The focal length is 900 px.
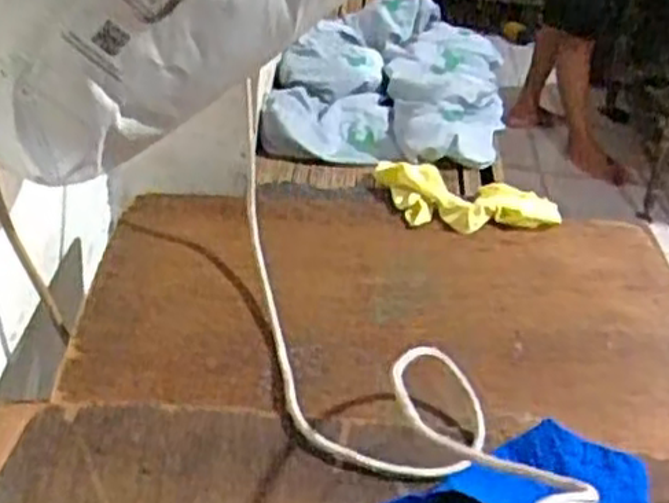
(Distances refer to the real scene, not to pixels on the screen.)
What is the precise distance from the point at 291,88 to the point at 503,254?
1.273 ft

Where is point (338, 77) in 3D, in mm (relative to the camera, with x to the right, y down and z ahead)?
(5, -229, 1177)

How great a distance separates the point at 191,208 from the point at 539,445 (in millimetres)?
436

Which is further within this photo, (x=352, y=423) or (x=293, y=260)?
(x=293, y=260)

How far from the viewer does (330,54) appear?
3.986 feet

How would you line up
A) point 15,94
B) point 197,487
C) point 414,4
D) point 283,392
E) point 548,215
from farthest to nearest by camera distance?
point 414,4 > point 548,215 > point 283,392 > point 197,487 > point 15,94

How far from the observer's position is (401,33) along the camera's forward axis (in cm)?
134.1

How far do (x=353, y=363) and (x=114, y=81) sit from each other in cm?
32.8

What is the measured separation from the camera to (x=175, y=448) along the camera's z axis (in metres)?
0.68

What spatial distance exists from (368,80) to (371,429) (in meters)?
0.61

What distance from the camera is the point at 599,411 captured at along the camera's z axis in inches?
29.24

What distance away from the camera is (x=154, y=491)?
0.65 m

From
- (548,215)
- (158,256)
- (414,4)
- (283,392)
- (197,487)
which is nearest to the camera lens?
(197,487)

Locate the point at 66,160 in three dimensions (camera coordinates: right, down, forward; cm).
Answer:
(-17.4, -6.0, 58.8)

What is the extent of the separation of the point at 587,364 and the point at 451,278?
6.37 inches

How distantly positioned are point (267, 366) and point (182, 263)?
6.65 inches

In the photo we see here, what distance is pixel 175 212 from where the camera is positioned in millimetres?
929

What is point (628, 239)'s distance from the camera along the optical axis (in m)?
0.95

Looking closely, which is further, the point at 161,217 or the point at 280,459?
the point at 161,217

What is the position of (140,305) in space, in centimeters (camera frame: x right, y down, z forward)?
(-17.4, 4.8, 81.8)

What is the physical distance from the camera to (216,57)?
1.913 feet

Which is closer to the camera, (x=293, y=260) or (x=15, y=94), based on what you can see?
(x=15, y=94)

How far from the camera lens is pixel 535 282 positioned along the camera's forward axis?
884mm
